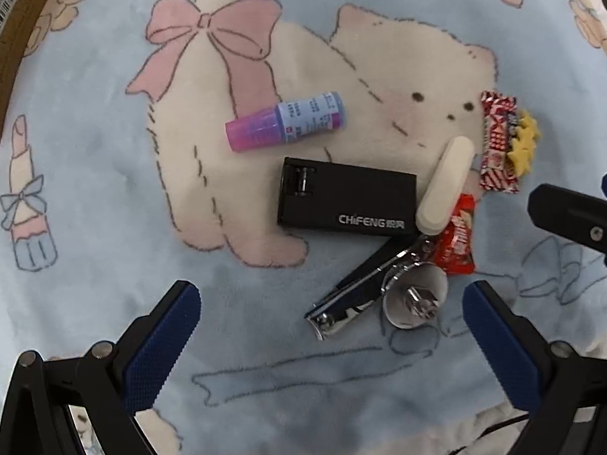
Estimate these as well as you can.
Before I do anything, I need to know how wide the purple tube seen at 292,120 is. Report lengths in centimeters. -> 1.9cm
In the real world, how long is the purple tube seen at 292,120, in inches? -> 2.2in
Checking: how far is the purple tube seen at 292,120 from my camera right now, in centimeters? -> 14.0cm
